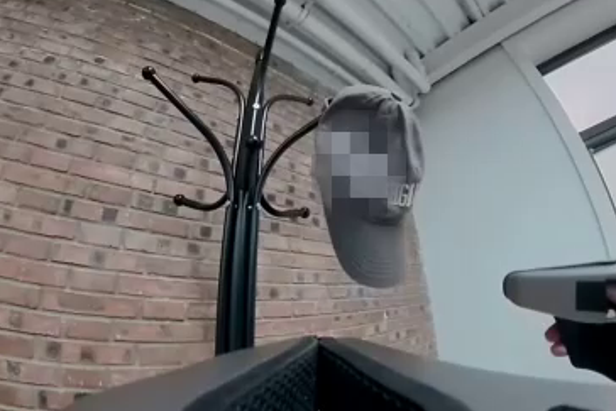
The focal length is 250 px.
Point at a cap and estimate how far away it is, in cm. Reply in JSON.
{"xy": [369, 203], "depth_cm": 27.7}
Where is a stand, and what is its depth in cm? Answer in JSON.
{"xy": [242, 230], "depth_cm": 35.8}
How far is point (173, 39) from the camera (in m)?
0.843
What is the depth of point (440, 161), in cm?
158.8
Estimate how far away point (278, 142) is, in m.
1.057
